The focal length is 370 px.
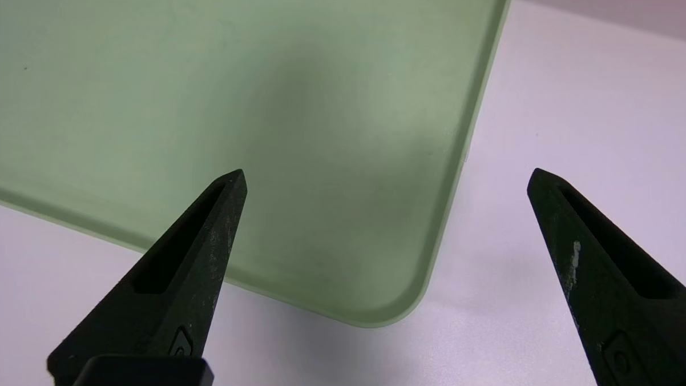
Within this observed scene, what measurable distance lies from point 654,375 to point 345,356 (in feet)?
0.58

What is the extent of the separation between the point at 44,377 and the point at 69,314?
0.128 feet

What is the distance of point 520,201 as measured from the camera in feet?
0.73

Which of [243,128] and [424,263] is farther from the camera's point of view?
[243,128]

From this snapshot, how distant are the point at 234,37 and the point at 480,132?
17.2cm

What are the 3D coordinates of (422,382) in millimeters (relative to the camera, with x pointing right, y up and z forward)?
(46, -111, 212)

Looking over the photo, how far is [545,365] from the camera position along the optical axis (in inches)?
8.19

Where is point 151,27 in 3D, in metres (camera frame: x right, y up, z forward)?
(-0.129, 0.111, 0.253)

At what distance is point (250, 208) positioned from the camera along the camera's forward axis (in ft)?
0.76

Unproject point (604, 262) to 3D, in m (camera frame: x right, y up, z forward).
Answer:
(0.056, -0.015, 0.077)

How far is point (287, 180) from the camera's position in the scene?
0.23 meters

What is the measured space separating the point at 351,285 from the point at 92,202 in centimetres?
17.4

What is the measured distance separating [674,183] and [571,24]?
4.62 inches

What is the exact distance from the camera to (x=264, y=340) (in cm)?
22.2

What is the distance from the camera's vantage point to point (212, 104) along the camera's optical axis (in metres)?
0.24

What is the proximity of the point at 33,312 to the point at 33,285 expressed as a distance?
0.02 m

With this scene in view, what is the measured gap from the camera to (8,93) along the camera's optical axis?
25.4cm

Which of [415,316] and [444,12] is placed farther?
[444,12]

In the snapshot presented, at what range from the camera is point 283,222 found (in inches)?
9.01

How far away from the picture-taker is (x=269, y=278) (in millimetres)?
225
